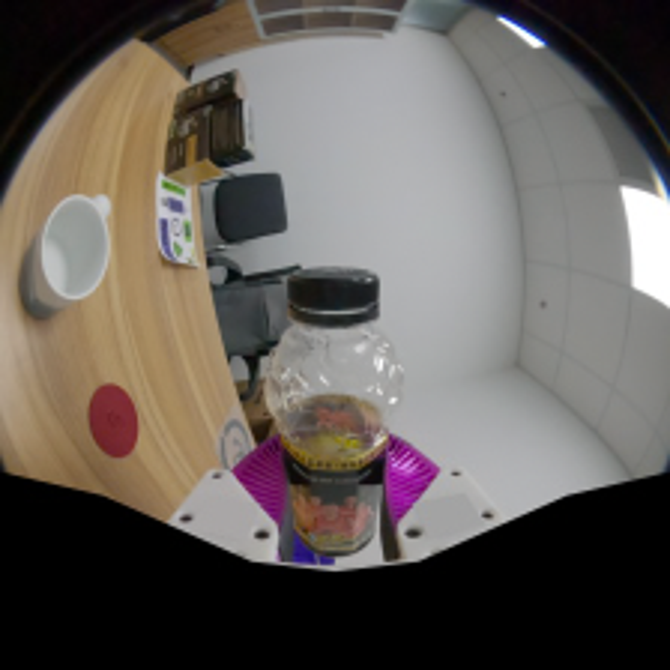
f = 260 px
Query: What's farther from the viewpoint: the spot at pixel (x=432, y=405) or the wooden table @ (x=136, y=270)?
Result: spot at pixel (x=432, y=405)
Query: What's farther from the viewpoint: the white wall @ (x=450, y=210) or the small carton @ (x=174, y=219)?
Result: white wall
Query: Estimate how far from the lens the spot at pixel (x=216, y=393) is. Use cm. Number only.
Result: 52.8
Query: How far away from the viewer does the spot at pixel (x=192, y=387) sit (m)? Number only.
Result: 0.432
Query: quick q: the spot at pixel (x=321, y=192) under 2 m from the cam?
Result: Yes.
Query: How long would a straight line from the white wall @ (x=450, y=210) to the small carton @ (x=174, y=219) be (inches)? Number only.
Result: 67.4
